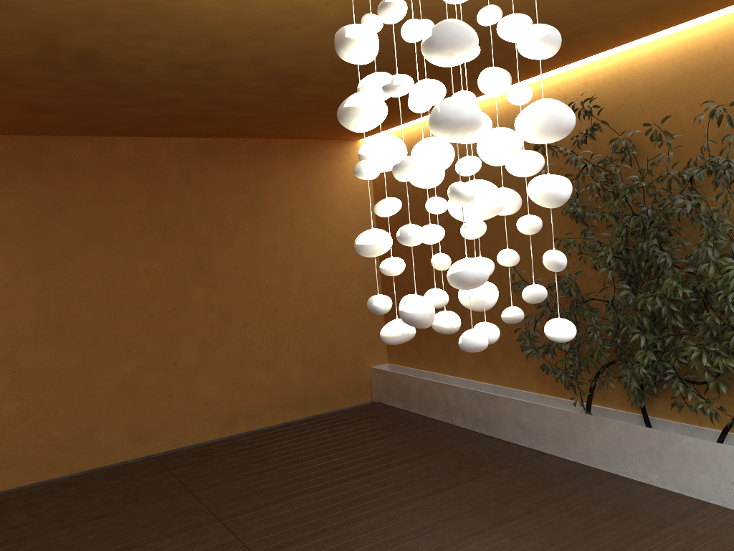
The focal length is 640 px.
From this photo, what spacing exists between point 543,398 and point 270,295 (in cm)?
294

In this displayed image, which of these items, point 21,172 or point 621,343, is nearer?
point 621,343

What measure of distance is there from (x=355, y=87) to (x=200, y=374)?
3.22 m

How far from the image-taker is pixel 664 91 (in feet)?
13.9

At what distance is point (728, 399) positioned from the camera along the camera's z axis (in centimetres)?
407

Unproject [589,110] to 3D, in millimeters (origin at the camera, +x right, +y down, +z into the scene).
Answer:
(1556, -1150, 4445)

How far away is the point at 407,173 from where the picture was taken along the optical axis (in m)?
1.70

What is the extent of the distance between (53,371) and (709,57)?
18.4ft

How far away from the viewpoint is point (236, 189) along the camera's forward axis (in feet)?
21.3

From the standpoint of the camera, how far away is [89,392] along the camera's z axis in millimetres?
5752

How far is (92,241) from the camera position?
227 inches

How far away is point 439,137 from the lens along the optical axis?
161cm

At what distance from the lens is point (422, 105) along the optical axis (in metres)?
1.89

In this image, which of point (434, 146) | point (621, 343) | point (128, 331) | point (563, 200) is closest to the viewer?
point (563, 200)

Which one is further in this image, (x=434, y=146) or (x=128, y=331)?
(x=128, y=331)

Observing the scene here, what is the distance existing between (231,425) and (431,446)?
7.03ft

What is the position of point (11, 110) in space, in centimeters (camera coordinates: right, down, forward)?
(-258, -120, 461)

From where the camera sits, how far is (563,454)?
4971mm

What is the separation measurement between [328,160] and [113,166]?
2.27m

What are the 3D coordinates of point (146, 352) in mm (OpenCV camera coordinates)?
(-2085, 729, 6013)

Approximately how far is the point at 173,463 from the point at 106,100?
3140mm

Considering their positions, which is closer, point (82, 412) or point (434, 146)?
point (434, 146)

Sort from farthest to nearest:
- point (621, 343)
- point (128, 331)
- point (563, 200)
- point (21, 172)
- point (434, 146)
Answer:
point (128, 331) → point (21, 172) → point (621, 343) → point (434, 146) → point (563, 200)
